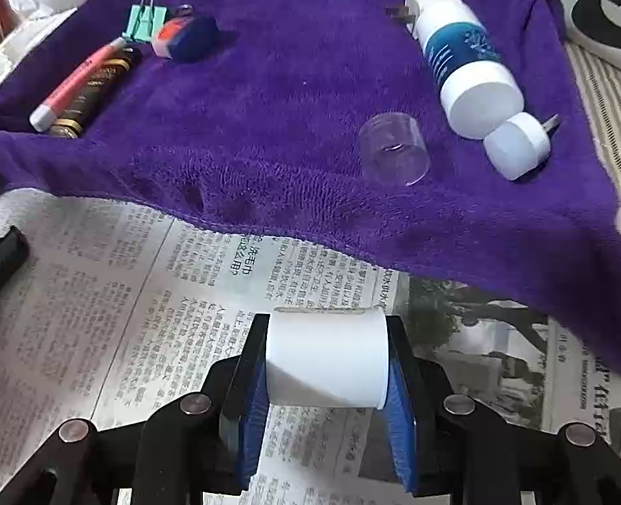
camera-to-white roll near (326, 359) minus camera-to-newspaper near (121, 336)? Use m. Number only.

-0.048

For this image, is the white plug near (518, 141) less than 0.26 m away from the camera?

yes

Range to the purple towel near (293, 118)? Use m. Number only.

0.186

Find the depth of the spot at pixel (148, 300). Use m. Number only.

0.154

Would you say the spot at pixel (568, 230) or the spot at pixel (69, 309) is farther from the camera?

spot at pixel (69, 309)

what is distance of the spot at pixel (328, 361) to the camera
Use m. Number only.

0.099

